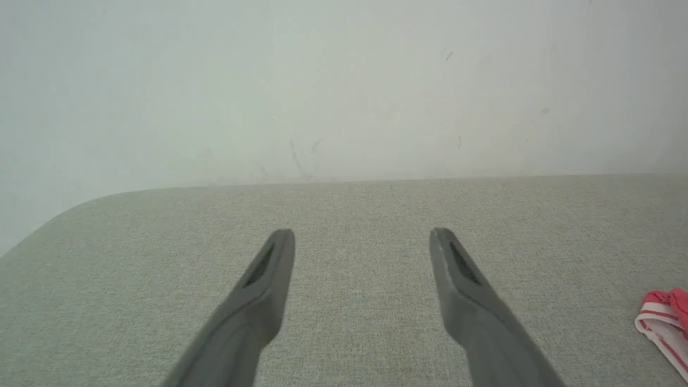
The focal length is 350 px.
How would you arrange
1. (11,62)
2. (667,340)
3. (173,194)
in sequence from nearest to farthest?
1. (667,340)
2. (173,194)
3. (11,62)

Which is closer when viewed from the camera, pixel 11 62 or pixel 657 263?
pixel 657 263

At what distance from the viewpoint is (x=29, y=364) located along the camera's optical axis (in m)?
0.24

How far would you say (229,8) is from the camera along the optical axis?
0.47m

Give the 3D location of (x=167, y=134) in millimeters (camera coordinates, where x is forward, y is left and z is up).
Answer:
(577, 279, 94)

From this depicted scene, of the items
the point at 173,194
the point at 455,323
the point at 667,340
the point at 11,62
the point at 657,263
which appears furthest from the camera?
the point at 11,62

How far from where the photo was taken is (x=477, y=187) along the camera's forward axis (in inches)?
14.93

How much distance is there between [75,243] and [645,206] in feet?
1.84

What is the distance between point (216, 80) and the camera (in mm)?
523

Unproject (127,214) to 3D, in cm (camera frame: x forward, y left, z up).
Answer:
(41.0, 24.1, -2.4)

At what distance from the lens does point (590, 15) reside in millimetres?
426

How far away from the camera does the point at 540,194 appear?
349mm

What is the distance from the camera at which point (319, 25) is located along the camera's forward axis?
468 mm

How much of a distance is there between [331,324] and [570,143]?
19.72 inches

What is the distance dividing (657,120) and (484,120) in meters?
0.28

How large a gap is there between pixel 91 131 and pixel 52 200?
0.619 ft

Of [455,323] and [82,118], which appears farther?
[82,118]

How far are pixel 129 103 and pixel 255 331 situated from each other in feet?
1.94

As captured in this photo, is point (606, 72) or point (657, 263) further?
point (606, 72)

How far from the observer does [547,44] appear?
451mm

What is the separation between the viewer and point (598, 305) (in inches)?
8.72

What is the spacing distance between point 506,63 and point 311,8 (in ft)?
0.92

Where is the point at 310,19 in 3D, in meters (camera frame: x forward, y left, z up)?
(0.465, 0.044, 0.232)
